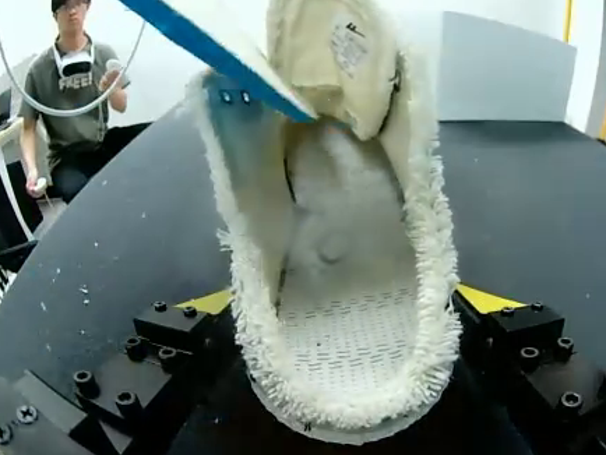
depth of the surface at (108, 141)
Use centimetres. Round it. Reply in plain English.
Answer:
It's about 105 centimeters away.
Could you estimate how far the surface at (117, 285) is from the camera? Use centimetres. Round it. Reply in plain English.
Answer:
It's roughly 15 centimeters from the lens.
Please compare the surface at (591, 309) and the surface at (592, 210) and say which is nearer to the camera. Reply in plain English.
Answer:
The surface at (591, 309) is closest.
Estimate how far from the lens the surface at (172, 109) is. Use centimetres. Round it. Reply in plain English.
Answer:
Maybe 45 centimeters.
i need the depth for the surface at (584, 271)
Use centimetres. Round it. Reply in plain English.
Answer:
Roughly 12 centimeters from the viewpoint.
From where this photo was taken, how far away is the surface at (271, 331)? Use centimetres. Round it. Reply in plain English.
Answer:
The camera is 9 centimeters from the surface at (271, 331).
In three-dimensional space, how far apart are the surface at (591, 309) and the surface at (117, 285)? Use centimetres. Round it. Reply in plain English.
Answer:
Straight line: 26 centimeters.
